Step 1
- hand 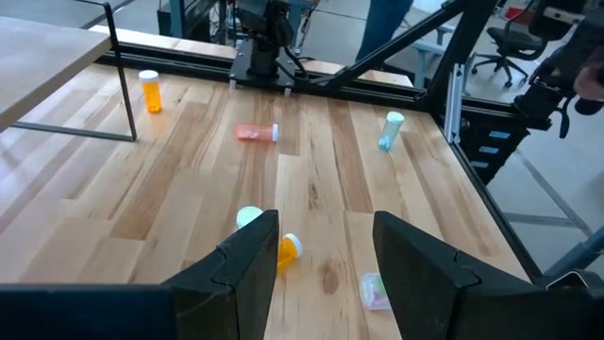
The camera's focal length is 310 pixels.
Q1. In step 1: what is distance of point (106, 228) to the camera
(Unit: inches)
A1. 12.8 inches

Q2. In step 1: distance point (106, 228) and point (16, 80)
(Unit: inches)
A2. 6.2 inches

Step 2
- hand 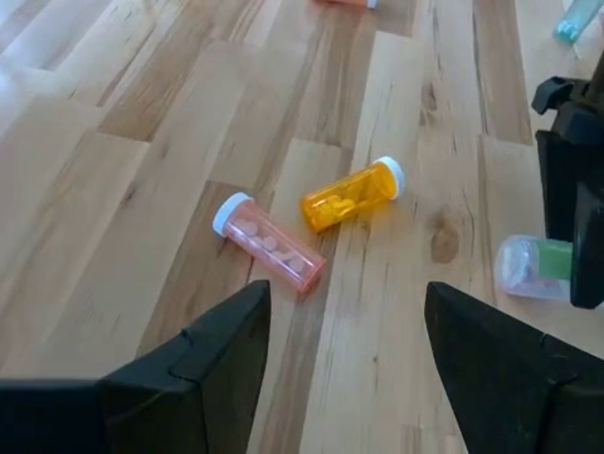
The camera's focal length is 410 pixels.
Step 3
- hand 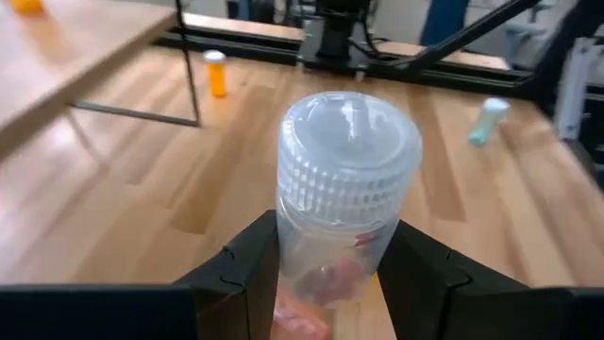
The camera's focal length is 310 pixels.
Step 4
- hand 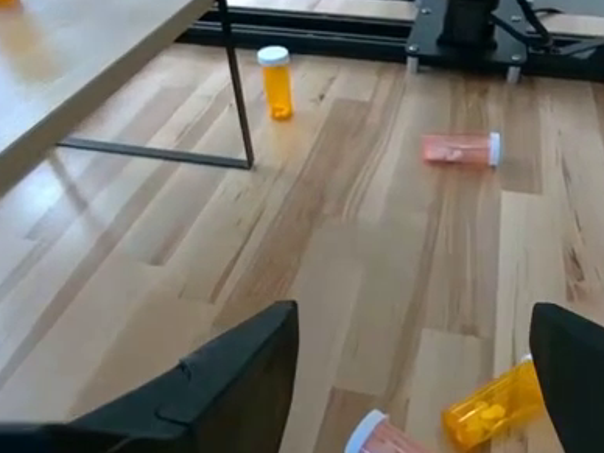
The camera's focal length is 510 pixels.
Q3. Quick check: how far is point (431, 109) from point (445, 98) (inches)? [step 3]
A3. 2.1 inches

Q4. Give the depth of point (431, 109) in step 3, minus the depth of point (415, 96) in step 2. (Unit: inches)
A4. 6.9 inches

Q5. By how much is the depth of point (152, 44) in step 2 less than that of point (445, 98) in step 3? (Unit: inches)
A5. 7.7 inches

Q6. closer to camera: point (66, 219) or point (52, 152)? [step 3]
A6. Point (66, 219)

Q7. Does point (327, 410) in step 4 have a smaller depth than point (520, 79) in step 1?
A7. Yes

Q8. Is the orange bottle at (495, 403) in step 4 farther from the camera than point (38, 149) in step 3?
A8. No

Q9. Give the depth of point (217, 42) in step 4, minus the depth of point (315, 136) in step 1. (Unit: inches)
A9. 3.9 inches

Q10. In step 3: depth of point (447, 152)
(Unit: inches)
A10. 16.4 inches

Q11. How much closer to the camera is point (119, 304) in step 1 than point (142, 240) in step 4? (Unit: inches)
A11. 13.8 inches

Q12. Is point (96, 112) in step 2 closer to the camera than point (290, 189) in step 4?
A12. Yes

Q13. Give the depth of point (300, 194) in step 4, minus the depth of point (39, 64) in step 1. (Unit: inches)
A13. 5.3 inches

